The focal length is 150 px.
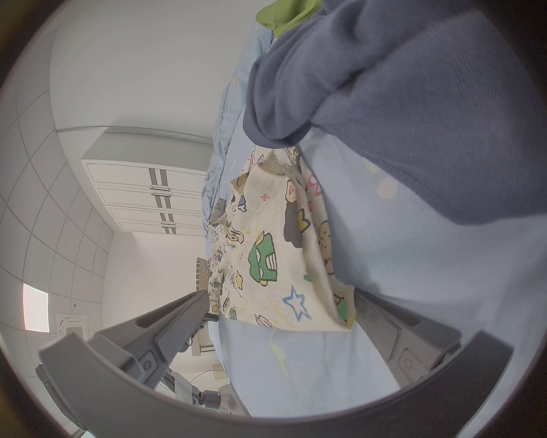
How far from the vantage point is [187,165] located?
1.312m

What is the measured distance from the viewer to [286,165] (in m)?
0.132

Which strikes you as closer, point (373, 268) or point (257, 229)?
point (373, 268)

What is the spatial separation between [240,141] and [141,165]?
1392 mm

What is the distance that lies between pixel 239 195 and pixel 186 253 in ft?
9.350

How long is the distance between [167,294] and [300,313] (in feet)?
11.427

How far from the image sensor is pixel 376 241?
0.065 m

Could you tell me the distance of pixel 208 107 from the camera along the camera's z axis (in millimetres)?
1236

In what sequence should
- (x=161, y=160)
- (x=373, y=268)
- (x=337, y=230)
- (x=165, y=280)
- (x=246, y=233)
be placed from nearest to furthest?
1. (x=373, y=268)
2. (x=337, y=230)
3. (x=246, y=233)
4. (x=161, y=160)
5. (x=165, y=280)

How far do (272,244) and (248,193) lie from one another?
0.169 feet

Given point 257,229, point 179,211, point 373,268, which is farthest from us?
point 179,211

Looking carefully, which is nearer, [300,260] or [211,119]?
[300,260]

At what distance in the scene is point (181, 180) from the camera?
1.389m

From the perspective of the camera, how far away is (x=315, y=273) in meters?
0.076

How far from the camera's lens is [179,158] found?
4.256 feet

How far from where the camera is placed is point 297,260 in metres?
0.086

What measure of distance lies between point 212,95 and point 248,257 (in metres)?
1.707

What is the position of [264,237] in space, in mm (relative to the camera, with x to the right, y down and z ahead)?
(-7, 16, 128)

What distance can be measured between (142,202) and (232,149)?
1.784 metres

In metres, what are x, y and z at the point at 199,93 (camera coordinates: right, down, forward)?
(-0.716, -1.237, 1.078)

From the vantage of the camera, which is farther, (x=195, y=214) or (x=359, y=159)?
(x=195, y=214)

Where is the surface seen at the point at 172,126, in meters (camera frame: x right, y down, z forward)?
(-1.120, -1.038, 1.283)

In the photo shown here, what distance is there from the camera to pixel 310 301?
2.99 inches
